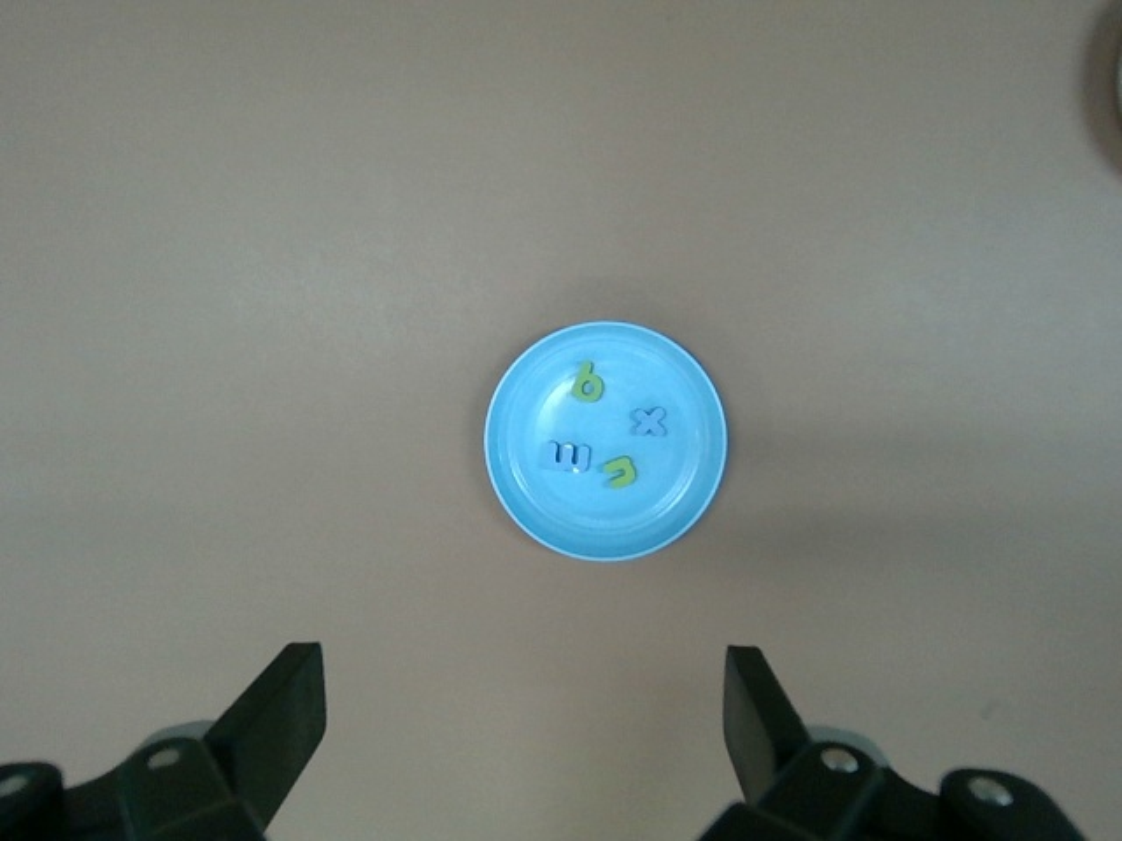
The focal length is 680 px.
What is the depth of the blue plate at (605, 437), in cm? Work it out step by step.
Physical size ≈ 20.0 cm
Opposite edges: (484, 441), (726, 441)
Size in pixels = 726 - 484 = 242 px
Distance = focal length · physical size / size in pixels = 680 · 20.0 / 242 = 56.2 cm
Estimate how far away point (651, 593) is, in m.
0.600
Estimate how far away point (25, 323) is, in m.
0.592
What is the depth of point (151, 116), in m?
0.571
